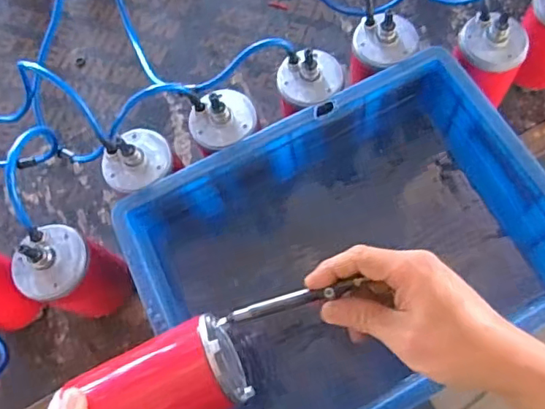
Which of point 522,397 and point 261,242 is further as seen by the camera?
point 261,242

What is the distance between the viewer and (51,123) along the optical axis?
72.5 centimetres

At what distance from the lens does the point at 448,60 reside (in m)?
0.55

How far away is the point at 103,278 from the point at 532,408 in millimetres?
467

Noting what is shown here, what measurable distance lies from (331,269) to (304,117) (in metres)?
0.21

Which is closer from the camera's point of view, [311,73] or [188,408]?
[188,408]

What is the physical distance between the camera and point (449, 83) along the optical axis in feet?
1.83

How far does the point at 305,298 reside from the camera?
0.42 metres

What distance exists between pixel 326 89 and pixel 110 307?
35.7cm

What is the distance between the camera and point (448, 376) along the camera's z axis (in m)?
0.37

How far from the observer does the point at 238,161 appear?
56.4cm

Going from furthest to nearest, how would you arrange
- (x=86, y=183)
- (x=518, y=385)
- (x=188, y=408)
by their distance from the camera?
(x=86, y=183) → (x=188, y=408) → (x=518, y=385)

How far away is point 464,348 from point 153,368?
241 millimetres

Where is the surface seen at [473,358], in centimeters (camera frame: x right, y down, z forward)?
(13.8, 10.4, 36.1)

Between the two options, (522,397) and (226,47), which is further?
(226,47)

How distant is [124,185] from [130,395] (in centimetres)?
21.2

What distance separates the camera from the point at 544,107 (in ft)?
2.21

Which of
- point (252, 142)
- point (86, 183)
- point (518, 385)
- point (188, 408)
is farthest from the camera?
point (86, 183)

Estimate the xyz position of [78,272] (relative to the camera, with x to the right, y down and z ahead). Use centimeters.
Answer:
(-18.8, 6.5, 53.1)

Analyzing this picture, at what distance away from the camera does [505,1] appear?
0.72m

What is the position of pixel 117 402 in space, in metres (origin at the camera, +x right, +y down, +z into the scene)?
(-0.117, 0.150, 0.424)

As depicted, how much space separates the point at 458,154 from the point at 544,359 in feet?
1.07

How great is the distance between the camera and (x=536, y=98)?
67.9 centimetres
